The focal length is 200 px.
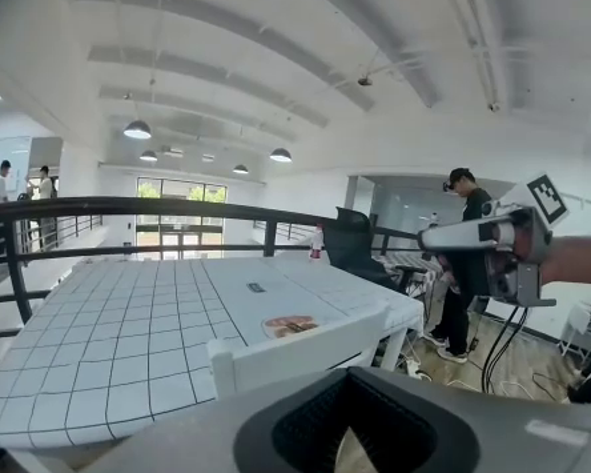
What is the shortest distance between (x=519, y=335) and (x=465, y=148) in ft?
9.709

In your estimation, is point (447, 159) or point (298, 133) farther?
point (298, 133)

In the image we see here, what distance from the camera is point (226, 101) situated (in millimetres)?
4121

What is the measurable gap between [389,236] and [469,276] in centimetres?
201.0

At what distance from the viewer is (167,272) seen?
724 mm

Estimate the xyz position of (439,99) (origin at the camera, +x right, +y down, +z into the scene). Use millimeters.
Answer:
(2368, -2595, 2747)

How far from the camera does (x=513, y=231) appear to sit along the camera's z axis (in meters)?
0.141

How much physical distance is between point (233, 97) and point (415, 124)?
360.9cm

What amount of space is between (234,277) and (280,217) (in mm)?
561

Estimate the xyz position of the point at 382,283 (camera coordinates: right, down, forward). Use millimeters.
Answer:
(431, 227, 917)

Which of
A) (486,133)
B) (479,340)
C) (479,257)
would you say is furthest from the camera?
(486,133)

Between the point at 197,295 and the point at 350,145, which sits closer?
the point at 197,295

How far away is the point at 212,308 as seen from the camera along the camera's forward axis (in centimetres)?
50.8

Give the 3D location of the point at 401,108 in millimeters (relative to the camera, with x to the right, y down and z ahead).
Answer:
(1883, -2568, 3319)

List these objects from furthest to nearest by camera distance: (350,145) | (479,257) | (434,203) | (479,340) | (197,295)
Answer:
(350,145) > (434,203) > (479,340) > (197,295) > (479,257)

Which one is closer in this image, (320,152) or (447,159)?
(447,159)

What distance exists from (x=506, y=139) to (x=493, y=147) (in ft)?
0.844

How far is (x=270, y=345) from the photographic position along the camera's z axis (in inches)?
9.85

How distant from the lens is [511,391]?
0.685 metres

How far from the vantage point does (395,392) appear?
0.062 m

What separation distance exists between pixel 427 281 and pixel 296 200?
14.711 feet

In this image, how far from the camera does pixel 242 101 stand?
410.7 centimetres

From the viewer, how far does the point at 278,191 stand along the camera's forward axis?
588.1cm
